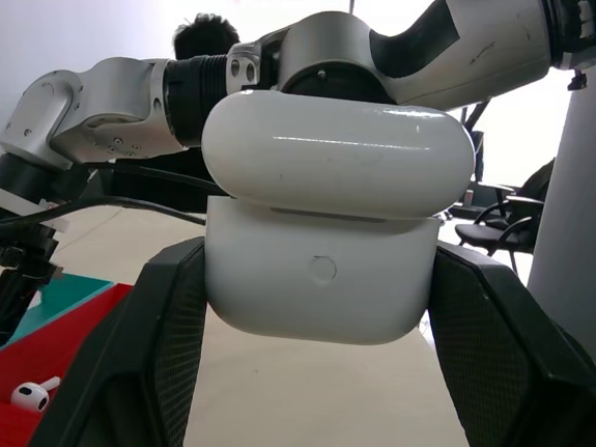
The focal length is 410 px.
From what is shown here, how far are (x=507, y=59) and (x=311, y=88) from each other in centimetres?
10.6

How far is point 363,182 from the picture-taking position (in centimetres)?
7.5

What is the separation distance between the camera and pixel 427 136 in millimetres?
77

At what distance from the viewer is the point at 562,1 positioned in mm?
205

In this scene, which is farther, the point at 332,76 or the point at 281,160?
the point at 332,76

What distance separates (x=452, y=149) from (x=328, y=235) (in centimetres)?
2.9

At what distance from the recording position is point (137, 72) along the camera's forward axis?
0.261m

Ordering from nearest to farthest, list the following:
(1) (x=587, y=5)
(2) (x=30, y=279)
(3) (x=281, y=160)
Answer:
(3) (x=281, y=160), (1) (x=587, y=5), (2) (x=30, y=279)

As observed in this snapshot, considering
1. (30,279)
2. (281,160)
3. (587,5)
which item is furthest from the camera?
(30,279)

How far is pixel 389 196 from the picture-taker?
0.252 ft

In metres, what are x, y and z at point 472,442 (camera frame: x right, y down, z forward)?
(0.032, 0.040, 0.074)

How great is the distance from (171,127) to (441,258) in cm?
21.7

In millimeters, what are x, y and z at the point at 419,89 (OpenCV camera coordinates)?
(69, -77, 234)

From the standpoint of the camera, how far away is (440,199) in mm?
78

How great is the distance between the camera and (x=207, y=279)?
90 mm

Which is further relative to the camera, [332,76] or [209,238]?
[332,76]

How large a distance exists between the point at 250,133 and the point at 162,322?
3.7 cm

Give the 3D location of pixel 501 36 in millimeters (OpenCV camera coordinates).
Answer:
(105, -97, 212)

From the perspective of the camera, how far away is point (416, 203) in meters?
0.078

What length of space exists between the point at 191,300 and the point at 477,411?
56 mm

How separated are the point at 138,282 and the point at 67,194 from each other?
0.253 meters

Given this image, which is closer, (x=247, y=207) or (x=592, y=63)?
(x=247, y=207)

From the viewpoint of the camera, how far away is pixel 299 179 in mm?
76
